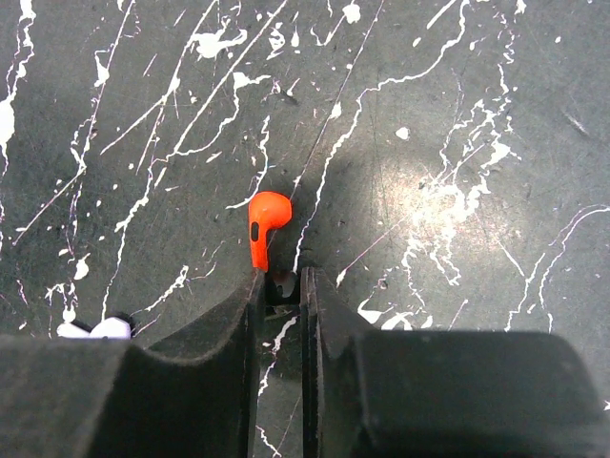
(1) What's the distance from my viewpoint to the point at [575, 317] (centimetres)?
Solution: 14.5
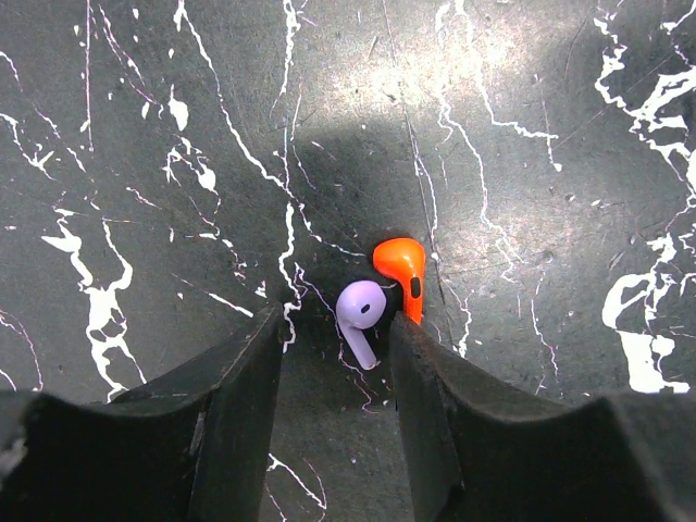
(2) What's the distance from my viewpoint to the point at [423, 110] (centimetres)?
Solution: 13.2
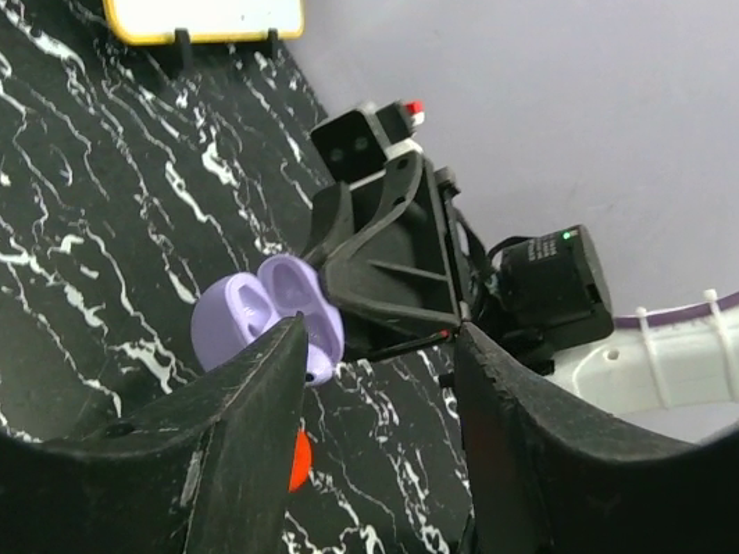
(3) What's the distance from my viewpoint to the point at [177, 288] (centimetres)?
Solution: 37.6
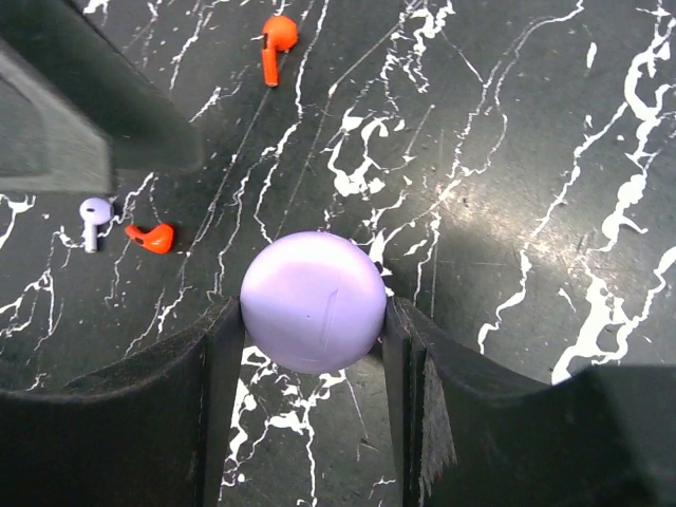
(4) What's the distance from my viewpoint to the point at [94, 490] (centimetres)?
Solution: 5.8
